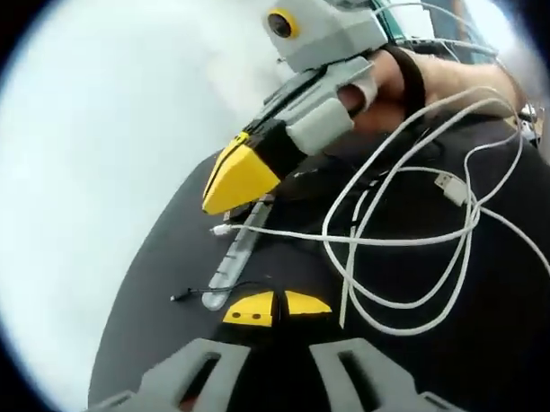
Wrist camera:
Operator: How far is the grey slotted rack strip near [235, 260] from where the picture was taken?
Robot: I'd estimate 15.2 cm.
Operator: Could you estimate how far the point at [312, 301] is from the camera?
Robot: Roughly 8.8 cm.
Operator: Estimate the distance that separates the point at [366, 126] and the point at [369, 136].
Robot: Straight line: 6.6 cm.
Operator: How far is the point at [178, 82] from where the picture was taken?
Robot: Roughly 50.2 cm.
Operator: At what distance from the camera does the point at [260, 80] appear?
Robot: Its depth is about 107.0 cm.
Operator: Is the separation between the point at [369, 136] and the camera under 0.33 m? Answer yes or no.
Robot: yes
